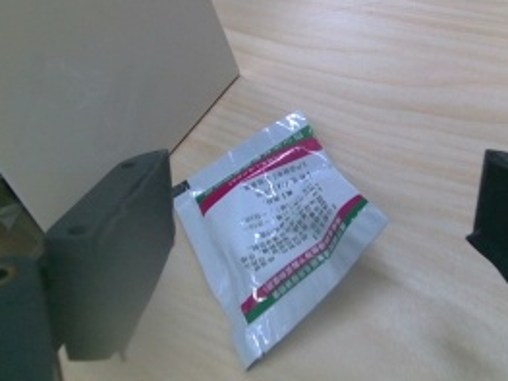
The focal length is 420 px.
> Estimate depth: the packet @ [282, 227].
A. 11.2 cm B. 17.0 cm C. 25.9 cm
B
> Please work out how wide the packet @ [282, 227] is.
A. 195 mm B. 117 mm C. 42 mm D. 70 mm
D
